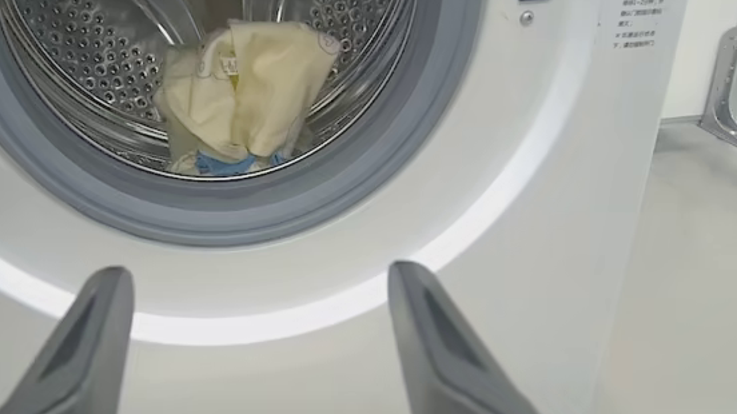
- true distance the surface at column 713, row 361 to the surface at column 333, row 54 (cm): 67.5
- true distance the surface at column 736, row 233 to the surface at column 492, row 215 (cm): 92.0
- true distance the surface at column 275, row 290 to the surface at column 668, row 281 (cm): 77.6
- greater camera distance (the surface at column 275, row 290, the surface at column 668, row 281): surface at column 668, row 281
- the surface at column 492, row 215 camera depth (cm): 46.6
- depth of the surface at column 736, row 233 (cm): 121.4
